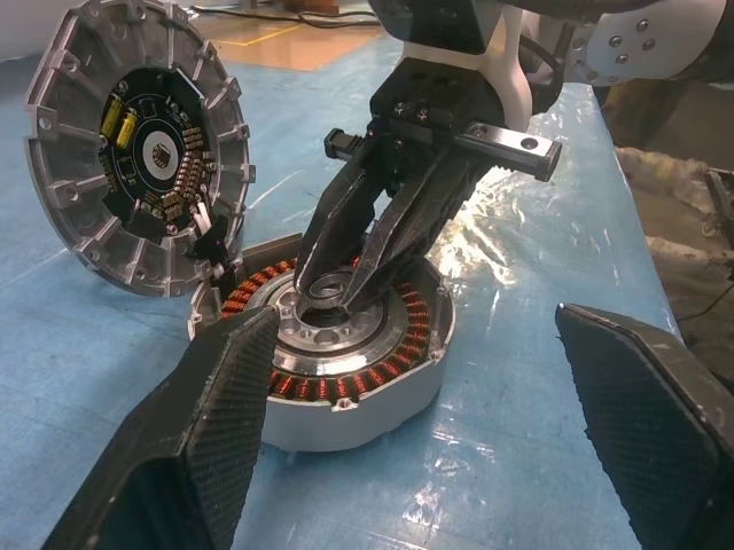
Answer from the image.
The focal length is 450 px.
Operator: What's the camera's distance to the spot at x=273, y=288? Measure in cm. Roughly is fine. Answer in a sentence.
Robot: Seen from the camera, the spot at x=273, y=288 lies at a depth of 17 centimeters.
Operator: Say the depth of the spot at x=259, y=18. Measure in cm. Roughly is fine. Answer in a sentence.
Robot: The camera is separated from the spot at x=259, y=18 by 95 centimeters.
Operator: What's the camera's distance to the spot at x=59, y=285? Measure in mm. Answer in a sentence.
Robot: From the viewpoint of this photo, the spot at x=59, y=285 is 207 millimeters away.
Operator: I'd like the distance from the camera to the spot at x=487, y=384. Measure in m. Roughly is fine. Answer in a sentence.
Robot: The z-distance from the camera to the spot at x=487, y=384 is 0.17 meters.
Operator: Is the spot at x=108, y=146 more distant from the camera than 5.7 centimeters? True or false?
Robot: true
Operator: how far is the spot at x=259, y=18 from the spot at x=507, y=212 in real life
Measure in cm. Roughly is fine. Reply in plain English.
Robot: Straight-line distance, the spot at x=507, y=212 to the spot at x=259, y=18: 91 centimeters.
